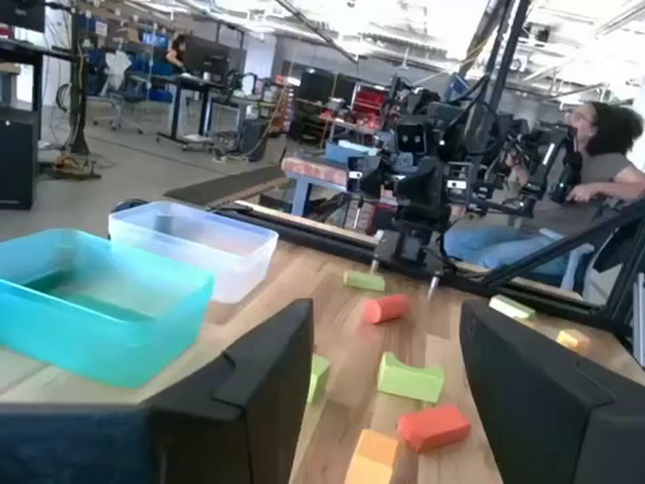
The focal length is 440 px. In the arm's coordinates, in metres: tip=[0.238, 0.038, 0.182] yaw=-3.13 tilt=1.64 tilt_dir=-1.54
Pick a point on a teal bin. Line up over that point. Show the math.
Teal bin: pixel (75, 321)
Going straight down, the gripper lands: below the picture
Offset right in the picture: about -0.199 m
Offset up in the picture: about 0.200 m
Picture right, in the arm's axes = (cos(yaw), sin(yaw)) = (cos(-3.13), sin(-3.13)) = (-1.000, -0.012)
Picture up, in the arm's axes = (-sin(yaw), cos(yaw)) = (0.012, -1.000)
Move = offset right * picture right + offset up * picture up = -0.199 * (-1.000, -0.012) + 0.200 * (0.012, -1.000) = (0.201, -0.198) m
New position = tip + move = (0.238, 0.038) + (0.201, -0.198) = (0.439, -0.160) m
Distance to move = sqrt(0.201^2 + (-0.198)^2) = 0.282 m
Lined up before the move (within 0.02 m)? 0.282 >= 0.02, so no
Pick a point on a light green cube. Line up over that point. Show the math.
Light green cube: pixel (410, 382)
Going straight down, the gripper lands: below the picture
Offset right in the picture: about 0.083 m
Offset up in the picture: about 0.271 m
Picture right, in the arm's axes = (cos(yaw), sin(yaw)) = (cos(-3.13), sin(-3.13)) = (-1.000, -0.012)
Picture up, in the arm's axes = (-sin(yaw), cos(yaw)) = (0.012, -1.000)
Move = offset right * picture right + offset up * picture up = 0.083 * (-1.000, -0.012) + 0.271 * (0.012, -1.000) = (-0.080, -0.272) m
New position = tip + move = (0.238, 0.038) + (-0.080, -0.272) = (0.158, -0.234) m
Distance to move = sqrt((-0.080)^2 + (-0.272)^2) = 0.284 m
Lined up before the move (within 0.02 m)? 0.284 >= 0.02, so no
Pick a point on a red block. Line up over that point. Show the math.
Red block: pixel (434, 428)
Going straight down, the gripper lands: below the picture
Offset right in the picture: about 0.099 m
Offset up in the picture: about 0.215 m
Picture right, in the arm's axes = (cos(yaw), sin(yaw)) = (cos(-3.13), sin(-3.13)) = (-1.000, -0.012)
Picture up, in the arm's axes = (-sin(yaw), cos(yaw)) = (0.012, -1.000)
Move = offset right * picture right + offset up * picture up = 0.099 * (-1.000, -0.012) + 0.215 * (0.012, -1.000) = (-0.096, -0.216) m
New position = tip + move = (0.238, 0.038) + (-0.096, -0.216) = (0.142, -0.178) m
Distance to move = sqrt((-0.096)^2 + (-0.216)^2) = 0.236 m
Lined up before the move (within 0.02 m)? 0.236 >= 0.02, so no
